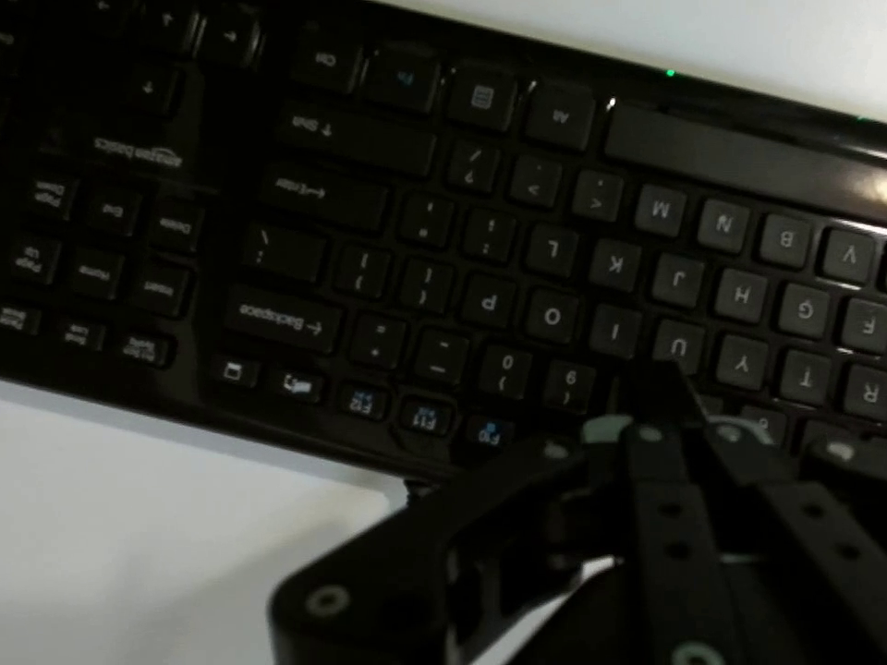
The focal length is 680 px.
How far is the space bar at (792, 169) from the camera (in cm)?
20.5
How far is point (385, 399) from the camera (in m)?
0.194
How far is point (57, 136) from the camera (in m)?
0.200
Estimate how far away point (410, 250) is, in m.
0.200
